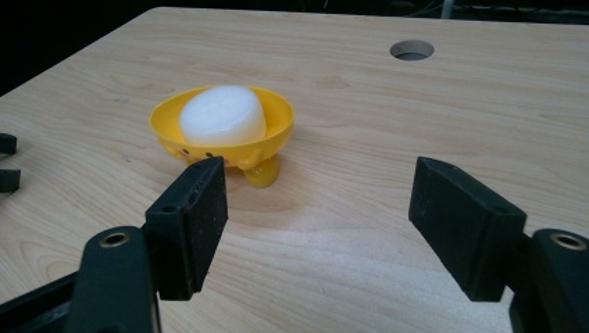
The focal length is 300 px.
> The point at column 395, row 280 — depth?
around 18.6 cm
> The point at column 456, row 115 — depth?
around 27.1 cm
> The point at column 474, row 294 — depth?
around 7.4 cm
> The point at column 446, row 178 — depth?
around 8.4 cm
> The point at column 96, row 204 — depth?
around 27.2 cm
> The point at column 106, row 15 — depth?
around 75.0 cm
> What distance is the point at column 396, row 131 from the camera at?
around 27.1 cm
